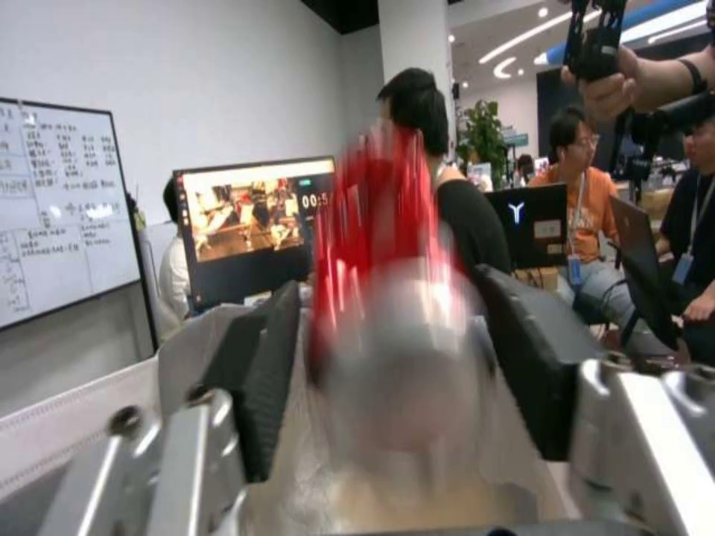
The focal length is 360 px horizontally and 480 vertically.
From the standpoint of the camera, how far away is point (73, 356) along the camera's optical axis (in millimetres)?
2414

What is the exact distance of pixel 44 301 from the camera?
2.09m

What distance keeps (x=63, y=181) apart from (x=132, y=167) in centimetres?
53.5

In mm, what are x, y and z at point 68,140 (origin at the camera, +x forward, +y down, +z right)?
(2241, -617, -1792)

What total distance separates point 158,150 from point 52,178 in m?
0.85

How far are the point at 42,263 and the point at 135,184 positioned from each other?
804 mm

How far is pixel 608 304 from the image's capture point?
5.689ft

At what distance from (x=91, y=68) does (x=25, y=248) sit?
3.416ft

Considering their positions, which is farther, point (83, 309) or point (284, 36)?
point (284, 36)

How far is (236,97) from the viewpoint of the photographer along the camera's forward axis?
12.398 feet

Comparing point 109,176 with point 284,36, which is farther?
point 284,36

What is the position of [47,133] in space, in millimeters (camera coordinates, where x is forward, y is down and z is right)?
(2130, -616, -1831)

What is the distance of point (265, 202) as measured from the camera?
141.7 cm

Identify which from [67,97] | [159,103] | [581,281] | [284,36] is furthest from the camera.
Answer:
[284,36]

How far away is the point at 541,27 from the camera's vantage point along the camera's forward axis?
17.081 feet

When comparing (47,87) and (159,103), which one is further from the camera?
(159,103)

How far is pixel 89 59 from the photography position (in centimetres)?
243.4

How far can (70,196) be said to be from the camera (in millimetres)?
2237

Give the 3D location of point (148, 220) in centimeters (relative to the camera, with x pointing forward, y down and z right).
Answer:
(280.8, -30.0, -161.6)

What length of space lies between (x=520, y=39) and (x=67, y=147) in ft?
18.40

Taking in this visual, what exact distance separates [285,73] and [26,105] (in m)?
3.04

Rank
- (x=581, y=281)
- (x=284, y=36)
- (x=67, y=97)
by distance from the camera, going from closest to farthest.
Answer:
(x=581, y=281)
(x=67, y=97)
(x=284, y=36)

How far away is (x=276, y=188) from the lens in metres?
1.44
